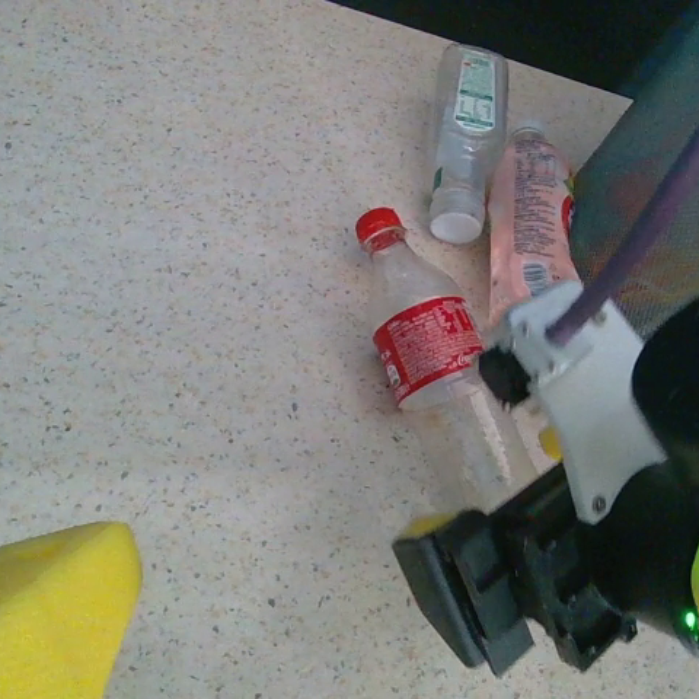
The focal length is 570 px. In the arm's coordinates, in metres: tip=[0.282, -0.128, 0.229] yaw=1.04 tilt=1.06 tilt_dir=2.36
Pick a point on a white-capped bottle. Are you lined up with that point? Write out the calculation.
White-capped bottle: pixel (463, 123)
Going straight down, the gripper lands at: (229, 634)
Gap right in the image: about 0.106 m
Gap up in the image: about 0.344 m
Image right, in the arm's axes = (cos(yaw), sin(yaw)) = (cos(1.04), sin(1.04)) = (0.506, 0.862)
Image up, in the arm's axes = (-sin(yaw), cos(yaw)) = (-0.862, 0.506)
Move = gap right * image right + gap up * image up = 0.106 * (0.506, 0.862) + 0.344 * (-0.862, 0.506) = (-0.243, 0.265) m
Goal = tip + move = (0.282, -0.128) + (-0.243, 0.265) = (0.039, 0.137) m
Distance to move = sqrt((-0.243)^2 + 0.265^2) = 0.360 m
Lined up (within 0.02 m)? 0.360 >= 0.02, so no
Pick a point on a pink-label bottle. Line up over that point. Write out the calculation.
Pink-label bottle: pixel (530, 219)
Going straight down, the gripper lands at: (229, 634)
Gap right in the image: about 0.158 m
Gap up in the image: about 0.269 m
Image right, in the arm's axes = (cos(yaw), sin(yaw)) = (cos(1.04), sin(1.04)) = (0.506, 0.862)
Image up, in the arm's axes = (-sin(yaw), cos(yaw)) = (-0.862, 0.506)
Move = gap right * image right + gap up * image up = 0.158 * (0.506, 0.862) + 0.269 * (-0.862, 0.506) = (-0.152, 0.272) m
Goal = tip + move = (0.282, -0.128) + (-0.152, 0.272) = (0.130, 0.144) m
Distance to move = sqrt((-0.152)^2 + 0.272^2) = 0.312 m
Lined up to begin with (within 0.02 m)? 0.312 >= 0.02, so no
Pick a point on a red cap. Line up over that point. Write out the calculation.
Red cap: pixel (379, 224)
Going straight down, the gripper lands at: (229, 634)
Gap right in the image: about 0.050 m
Gap up in the image: about 0.237 m
Image right, in the arm's axes = (cos(yaw), sin(yaw)) = (cos(1.04), sin(1.04)) = (0.506, 0.862)
Image up, in the arm's axes = (-sin(yaw), cos(yaw)) = (-0.862, 0.506)
Move = gap right * image right + gap up * image up = 0.050 * (0.506, 0.862) + 0.237 * (-0.862, 0.506) = (-0.179, 0.163) m
Goal = tip + move = (0.282, -0.128) + (-0.179, 0.163) = (0.103, 0.035) m
Distance to move = sqrt((-0.179)^2 + 0.163^2) = 0.242 m
Lined up to begin with (within 0.02 m)? 0.242 >= 0.02, so no
